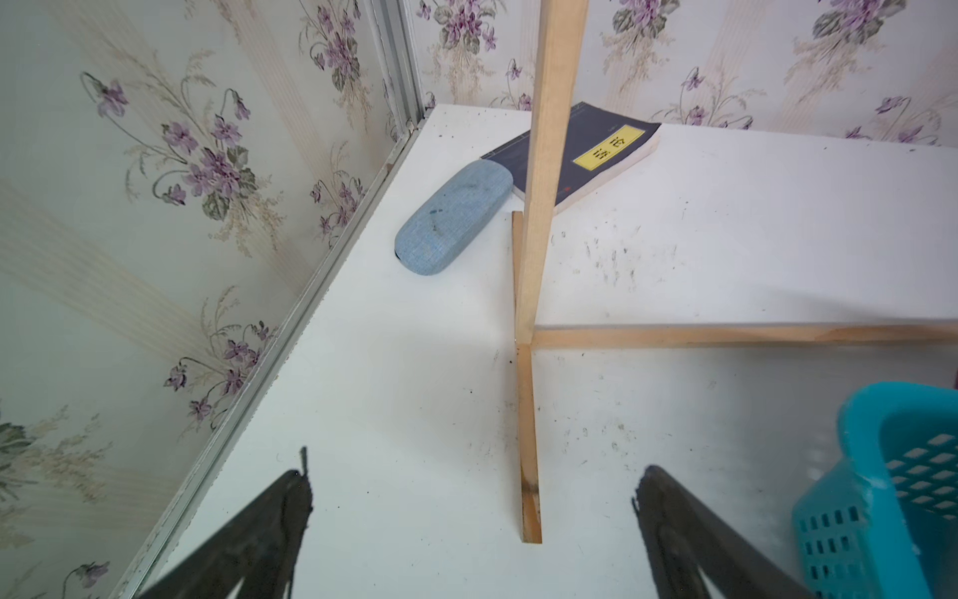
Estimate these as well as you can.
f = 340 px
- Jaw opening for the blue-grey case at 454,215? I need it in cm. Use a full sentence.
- Measured across, the blue-grey case at 454,215 comes to 6.6 centimetres.
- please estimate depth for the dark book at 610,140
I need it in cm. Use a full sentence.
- The z-distance from the camera to the dark book at 610,140 is 41.8 centimetres.
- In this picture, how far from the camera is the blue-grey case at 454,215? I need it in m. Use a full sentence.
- From the lens, the blue-grey case at 454,215 is about 0.352 metres away.
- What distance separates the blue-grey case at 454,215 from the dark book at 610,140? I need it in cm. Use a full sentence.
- The blue-grey case at 454,215 and the dark book at 610,140 sit about 22.6 centimetres from each other.
